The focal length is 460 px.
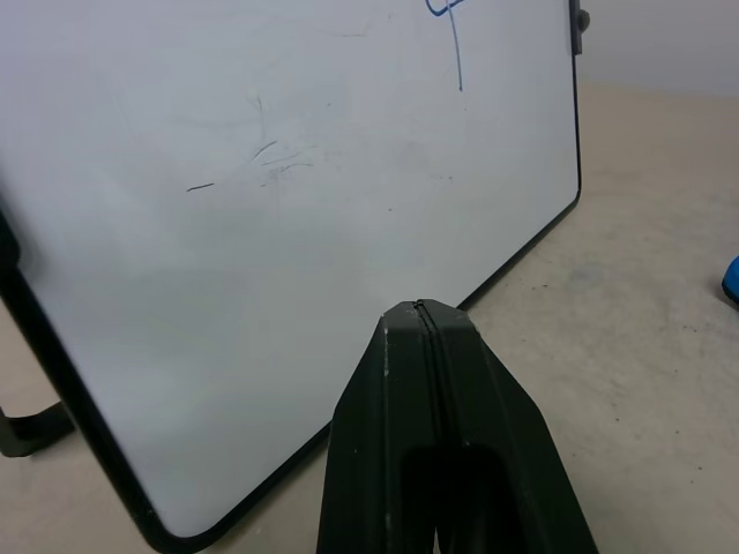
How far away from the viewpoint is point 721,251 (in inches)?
9.42

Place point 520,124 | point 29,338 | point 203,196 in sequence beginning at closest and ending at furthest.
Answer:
point 29,338 → point 203,196 → point 520,124

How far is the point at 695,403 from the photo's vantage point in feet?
0.516

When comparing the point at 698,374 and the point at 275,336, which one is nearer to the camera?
the point at 275,336

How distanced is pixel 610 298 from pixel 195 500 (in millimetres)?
191

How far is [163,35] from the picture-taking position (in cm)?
10.2

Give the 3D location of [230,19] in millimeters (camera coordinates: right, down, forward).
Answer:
(-35, -66, 113)

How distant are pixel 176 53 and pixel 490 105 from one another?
0.457 ft

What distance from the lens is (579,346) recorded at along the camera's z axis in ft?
0.611

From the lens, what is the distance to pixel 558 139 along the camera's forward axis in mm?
262

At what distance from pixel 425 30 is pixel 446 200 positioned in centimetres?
6.3

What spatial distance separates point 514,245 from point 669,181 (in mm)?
167

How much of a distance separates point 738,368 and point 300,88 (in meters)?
0.186

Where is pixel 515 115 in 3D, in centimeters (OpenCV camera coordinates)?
(7.0, -7.9, 21.9)

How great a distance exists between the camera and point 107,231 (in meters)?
0.098

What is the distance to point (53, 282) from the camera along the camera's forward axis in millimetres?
92

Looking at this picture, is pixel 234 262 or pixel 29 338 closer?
pixel 29 338

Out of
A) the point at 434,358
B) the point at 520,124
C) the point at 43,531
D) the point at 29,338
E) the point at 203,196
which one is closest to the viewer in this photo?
the point at 434,358

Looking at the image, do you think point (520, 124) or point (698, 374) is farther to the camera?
point (520, 124)

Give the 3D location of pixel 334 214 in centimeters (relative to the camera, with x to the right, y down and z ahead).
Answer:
(-1.1, -2.0, 14.2)

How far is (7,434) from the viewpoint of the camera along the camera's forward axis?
158mm

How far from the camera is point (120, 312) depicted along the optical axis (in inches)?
3.95

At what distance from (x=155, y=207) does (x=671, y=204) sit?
308mm
